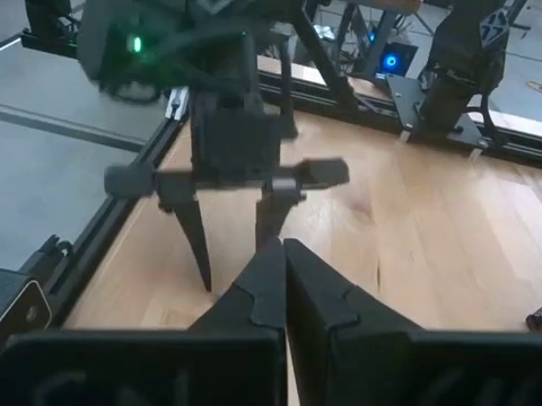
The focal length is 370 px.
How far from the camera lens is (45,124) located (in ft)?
5.70

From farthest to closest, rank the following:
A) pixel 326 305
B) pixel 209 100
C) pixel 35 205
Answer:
pixel 35 205, pixel 209 100, pixel 326 305

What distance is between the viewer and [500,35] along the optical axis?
1.493 feet

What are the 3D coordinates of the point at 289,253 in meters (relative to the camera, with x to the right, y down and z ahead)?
(0.005, 0.013, 0.097)

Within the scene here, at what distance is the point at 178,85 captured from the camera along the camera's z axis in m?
0.24

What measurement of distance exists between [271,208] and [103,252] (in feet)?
0.47

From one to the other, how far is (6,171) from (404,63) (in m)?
2.32

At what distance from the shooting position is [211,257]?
311 millimetres

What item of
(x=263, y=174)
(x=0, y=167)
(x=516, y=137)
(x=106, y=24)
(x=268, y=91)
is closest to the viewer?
(x=106, y=24)

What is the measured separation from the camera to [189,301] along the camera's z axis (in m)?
0.27

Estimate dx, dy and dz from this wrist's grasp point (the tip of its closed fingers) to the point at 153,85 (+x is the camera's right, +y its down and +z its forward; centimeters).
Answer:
(-7.9, -9.4, 12.1)

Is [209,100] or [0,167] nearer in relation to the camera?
[209,100]

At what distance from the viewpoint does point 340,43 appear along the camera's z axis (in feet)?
9.16

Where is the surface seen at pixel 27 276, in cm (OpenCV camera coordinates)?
(-13.7, 4.2, 19.7)

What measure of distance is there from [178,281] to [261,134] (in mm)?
132

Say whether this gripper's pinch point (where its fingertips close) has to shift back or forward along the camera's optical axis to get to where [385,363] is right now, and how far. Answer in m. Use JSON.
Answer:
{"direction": "back", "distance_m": 0.063}

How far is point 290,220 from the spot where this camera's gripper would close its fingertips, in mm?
258

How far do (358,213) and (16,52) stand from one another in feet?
8.93

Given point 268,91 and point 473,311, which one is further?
point 268,91

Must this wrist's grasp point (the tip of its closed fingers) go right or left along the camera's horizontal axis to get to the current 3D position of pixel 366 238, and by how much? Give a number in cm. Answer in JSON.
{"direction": "right", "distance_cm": 9.1}

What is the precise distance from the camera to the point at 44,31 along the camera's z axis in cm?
51.1

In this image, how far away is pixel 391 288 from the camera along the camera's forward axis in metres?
0.33

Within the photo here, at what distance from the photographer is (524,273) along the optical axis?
1.257 ft

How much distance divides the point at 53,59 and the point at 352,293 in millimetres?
2781

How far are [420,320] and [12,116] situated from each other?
207.3cm

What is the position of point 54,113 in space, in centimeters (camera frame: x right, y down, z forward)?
(-112.4, -46.7, 182.6)

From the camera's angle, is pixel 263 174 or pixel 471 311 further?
pixel 471 311
